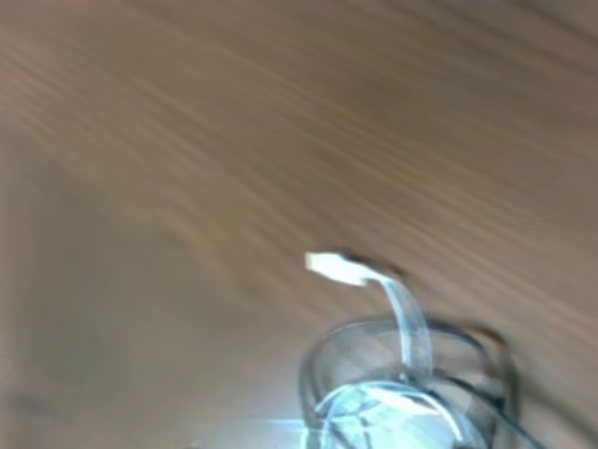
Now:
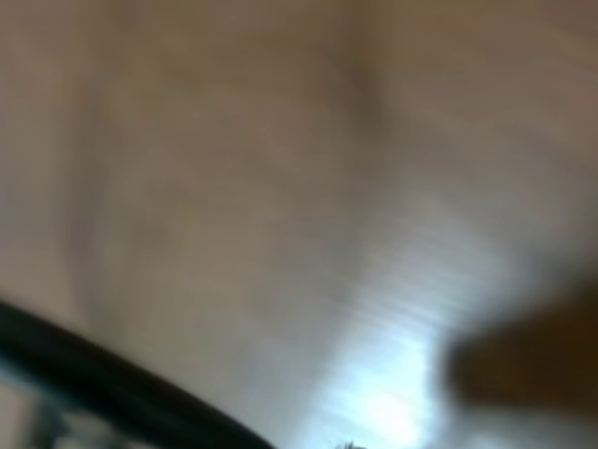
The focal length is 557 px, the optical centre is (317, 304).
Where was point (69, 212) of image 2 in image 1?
[200, 297]
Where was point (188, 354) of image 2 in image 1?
[262, 339]
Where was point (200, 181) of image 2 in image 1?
[266, 269]
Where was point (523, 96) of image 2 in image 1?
[365, 224]
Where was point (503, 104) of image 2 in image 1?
[360, 227]
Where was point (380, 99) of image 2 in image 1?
[327, 231]
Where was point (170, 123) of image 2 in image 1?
[252, 252]
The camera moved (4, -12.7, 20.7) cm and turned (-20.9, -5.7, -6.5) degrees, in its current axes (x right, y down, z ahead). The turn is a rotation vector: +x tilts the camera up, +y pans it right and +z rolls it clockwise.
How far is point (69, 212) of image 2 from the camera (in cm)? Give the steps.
Same point in image 1: (200, 297)
Lens distortion: small
With the camera's turn undone = (200, 297) rotated by (20.9, 5.7, 6.5) degrees = (264, 74)
Parallax in x = 264 - 69 = 195 px
Pixels from centre = 264 - 317 = -53 px
Depth = (focal length · move right - pixels from centre · move ahead) / parallax = (557 · 4 - (-53) · 20.7) / 195 = (2228 - (-1097.1)) / 195 = 3325.1 / 195 = 17.1 cm
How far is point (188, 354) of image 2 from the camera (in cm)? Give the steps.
Same point in image 1: (262, 339)
Lens distortion: small
With the camera's turn undone = (262, 339) rotated by (20.9, 5.7, 6.5) degrees = (325, 127)
Parallax in y = 127 - 354 = -227 px
Pixels from centre = 127 - 304 = -177 px
Depth = (focal length · move down - pixels from centre · move ahead) / parallax = (557 · (-12.7) - (-177) · 20.7) / (-227) = (-7073.9 - (-3663.9)) / (-227) = -3410 / (-227) = 15.0 cm
